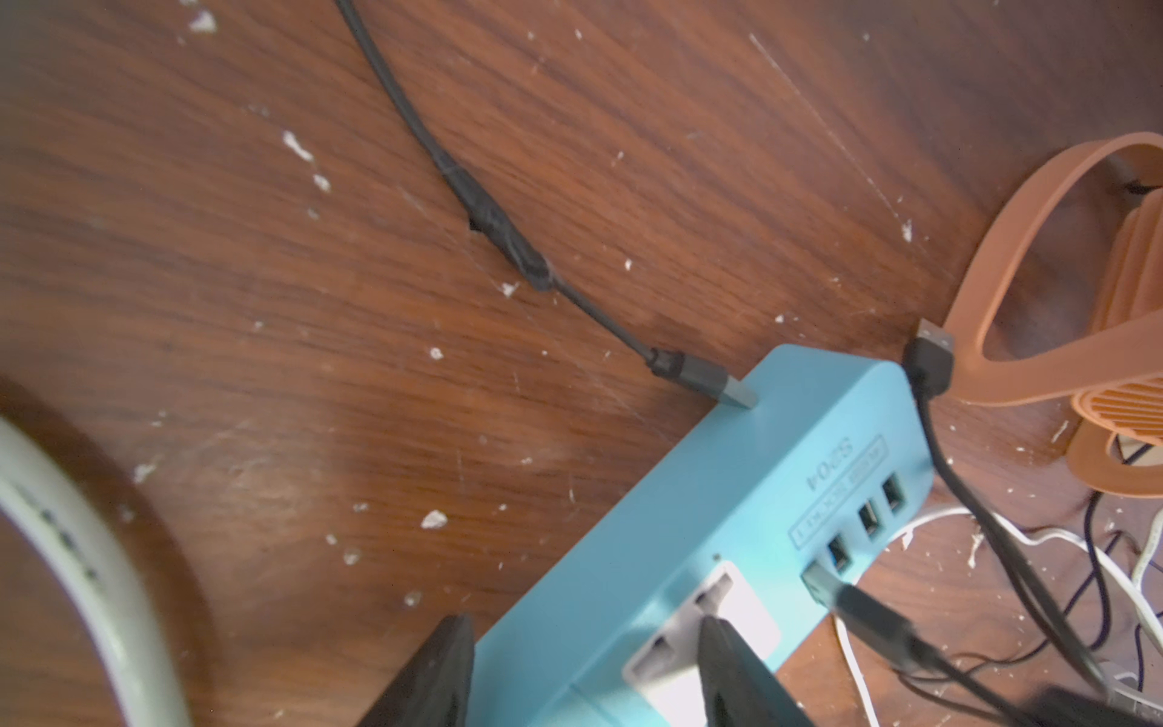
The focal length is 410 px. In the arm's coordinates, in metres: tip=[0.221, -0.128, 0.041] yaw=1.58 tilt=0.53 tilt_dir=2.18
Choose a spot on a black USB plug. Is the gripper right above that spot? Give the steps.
Black USB plug: pixel (824, 582)
Spot straight below the gripper: (581, 609)
Error right in the picture ~ 0.057 m
Error up in the picture ~ 0.001 m
Picture right, in the arm's axes = (cos(yaw), sin(yaw)) = (cos(1.58), sin(1.58)) = (-0.009, 1.000)
Picture up, in the arm's axes = (-sin(yaw), cos(yaw)) = (-1.000, -0.009)
Move = error right * picture right + error up * picture up = 0.057 * (-0.009, 1.000) + 0.001 * (-1.000, -0.009) = (-0.002, 0.057) m
Target = tip + move = (0.221, -0.128) + (-0.002, 0.057) = (0.219, -0.071) m
Length of the move = sqrt((-0.002)**2 + 0.057**2) = 0.057 m
Lined up (within 0.02 m)? 0.057 >= 0.02, so no
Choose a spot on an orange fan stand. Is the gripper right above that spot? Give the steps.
Orange fan stand: pixel (995, 261)
Spot straight below the gripper: (581, 609)
Error right in the picture ~ 0.178 m
Error up in the picture ~ 0.080 m
Picture right, in the arm's axes = (cos(yaw), sin(yaw)) = (cos(1.58), sin(1.58)) = (-0.009, 1.000)
Picture up, in the arm's axes = (-sin(yaw), cos(yaw)) = (-1.000, -0.009)
Move = error right * picture right + error up * picture up = 0.178 * (-0.009, 1.000) + 0.080 * (-1.000, -0.009) = (-0.082, 0.177) m
Target = tip + move = (0.221, -0.128) + (-0.082, 0.177) = (0.139, 0.049) m
Length of the move = sqrt((-0.082)**2 + 0.177**2) = 0.195 m
Lined up (within 0.02 m)? 0.195 >= 0.02, so no
